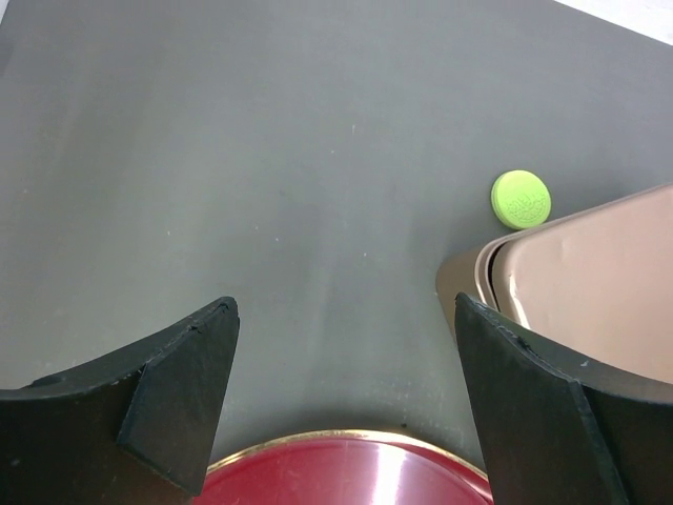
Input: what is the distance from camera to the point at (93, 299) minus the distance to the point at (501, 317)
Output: 11.2 cm
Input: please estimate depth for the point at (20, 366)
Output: 22.2 cm
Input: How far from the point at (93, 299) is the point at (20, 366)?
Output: 5.0 cm
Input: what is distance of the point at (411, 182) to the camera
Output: 28.7 cm
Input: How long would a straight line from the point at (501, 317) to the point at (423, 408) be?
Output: 15.9 cm
